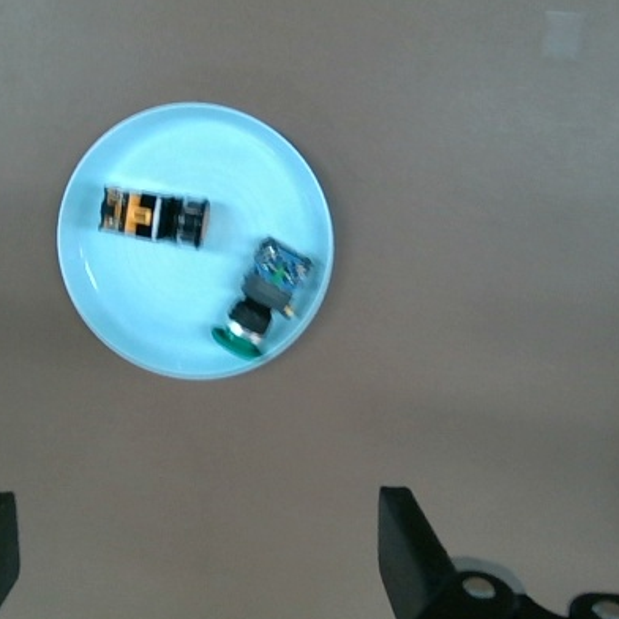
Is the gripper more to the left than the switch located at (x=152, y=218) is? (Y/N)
N
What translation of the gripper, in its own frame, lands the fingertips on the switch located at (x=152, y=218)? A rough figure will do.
left 5 centimetres / up 8 centimetres / forward 23 centimetres
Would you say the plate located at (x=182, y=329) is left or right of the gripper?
left
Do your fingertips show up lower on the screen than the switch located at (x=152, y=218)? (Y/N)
Y
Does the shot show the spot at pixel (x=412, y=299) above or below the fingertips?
above
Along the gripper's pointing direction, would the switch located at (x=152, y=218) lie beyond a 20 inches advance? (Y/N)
N
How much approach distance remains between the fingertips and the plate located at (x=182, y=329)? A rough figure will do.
27 centimetres
